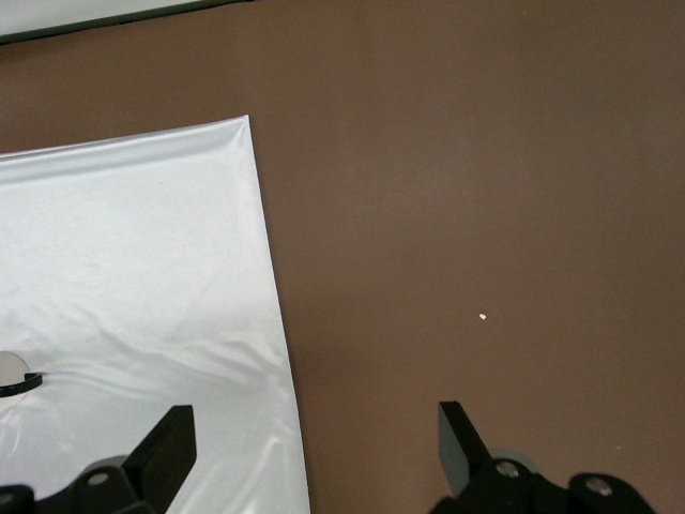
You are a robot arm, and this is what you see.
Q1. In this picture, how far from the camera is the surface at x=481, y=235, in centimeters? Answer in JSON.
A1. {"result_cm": 62.5}

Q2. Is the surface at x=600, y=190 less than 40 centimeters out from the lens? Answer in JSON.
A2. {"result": false}

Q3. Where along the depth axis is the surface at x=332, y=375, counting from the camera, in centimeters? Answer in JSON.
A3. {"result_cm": 63.7}

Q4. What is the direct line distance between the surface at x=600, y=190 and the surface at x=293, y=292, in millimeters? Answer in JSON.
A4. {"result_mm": 489}

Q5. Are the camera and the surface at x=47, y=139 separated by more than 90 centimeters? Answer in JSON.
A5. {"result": false}

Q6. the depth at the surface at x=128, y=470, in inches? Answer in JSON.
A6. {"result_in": 4.5}

